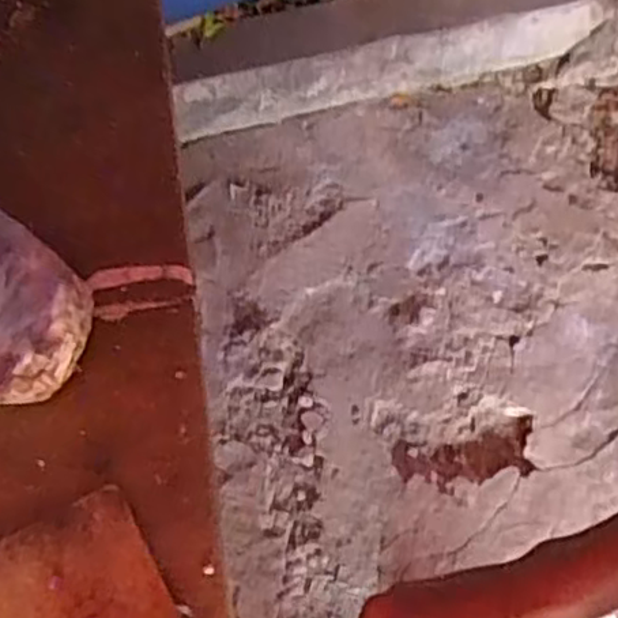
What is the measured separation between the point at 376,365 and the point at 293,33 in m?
0.641

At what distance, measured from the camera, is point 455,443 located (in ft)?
4.632

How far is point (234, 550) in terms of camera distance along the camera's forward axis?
131.2 centimetres

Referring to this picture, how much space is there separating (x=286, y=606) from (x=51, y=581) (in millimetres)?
774

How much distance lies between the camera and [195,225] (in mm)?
1592

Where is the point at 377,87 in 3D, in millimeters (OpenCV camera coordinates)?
(130, -419, 1660)

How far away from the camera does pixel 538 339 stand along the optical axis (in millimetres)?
1489

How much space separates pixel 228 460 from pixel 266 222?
1.489 ft

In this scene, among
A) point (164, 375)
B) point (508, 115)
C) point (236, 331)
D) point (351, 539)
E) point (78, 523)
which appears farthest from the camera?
point (508, 115)

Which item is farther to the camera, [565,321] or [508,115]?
[508,115]

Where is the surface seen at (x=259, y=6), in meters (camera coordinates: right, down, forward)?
(-0.091, -0.551, 1.587)

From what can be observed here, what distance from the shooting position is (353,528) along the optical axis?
1.346m

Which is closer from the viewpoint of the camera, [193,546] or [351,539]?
[193,546]

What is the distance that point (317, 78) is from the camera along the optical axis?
160.4 centimetres

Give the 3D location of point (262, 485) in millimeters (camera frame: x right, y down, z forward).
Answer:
(-74, 279, 1374)

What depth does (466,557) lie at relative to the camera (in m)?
1.293

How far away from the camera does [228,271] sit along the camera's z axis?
153.9cm

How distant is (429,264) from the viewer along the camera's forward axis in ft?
5.122

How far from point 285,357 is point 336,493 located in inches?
9.72

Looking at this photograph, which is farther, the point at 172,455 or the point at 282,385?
the point at 282,385

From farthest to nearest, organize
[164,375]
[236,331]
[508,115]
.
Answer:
[508,115] > [236,331] > [164,375]

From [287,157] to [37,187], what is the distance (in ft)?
3.208

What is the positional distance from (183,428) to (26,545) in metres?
0.134
